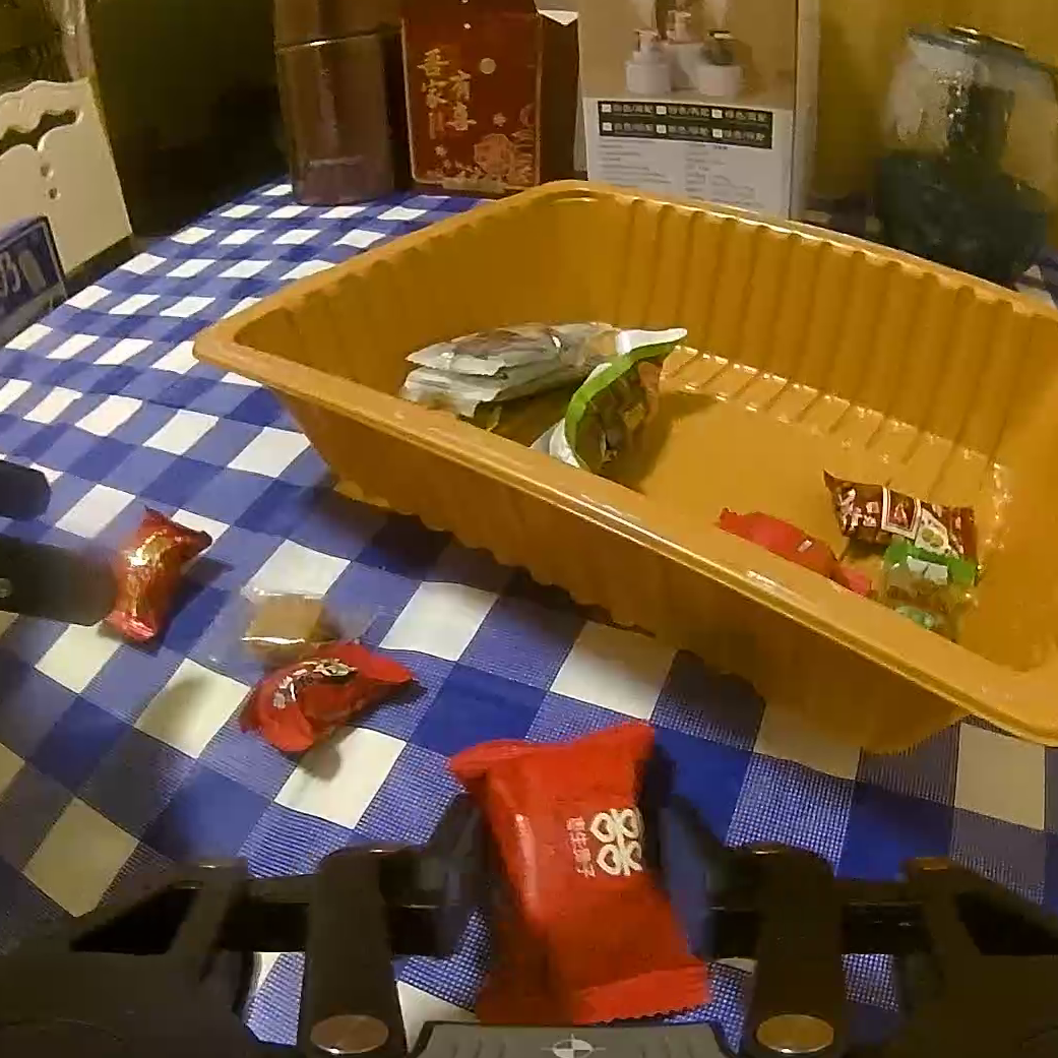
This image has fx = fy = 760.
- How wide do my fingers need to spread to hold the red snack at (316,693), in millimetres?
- 20 mm
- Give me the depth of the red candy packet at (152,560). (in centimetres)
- 21.8 cm
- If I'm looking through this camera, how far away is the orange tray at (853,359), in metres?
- 0.283 m
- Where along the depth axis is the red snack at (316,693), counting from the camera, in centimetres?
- 18.7 cm
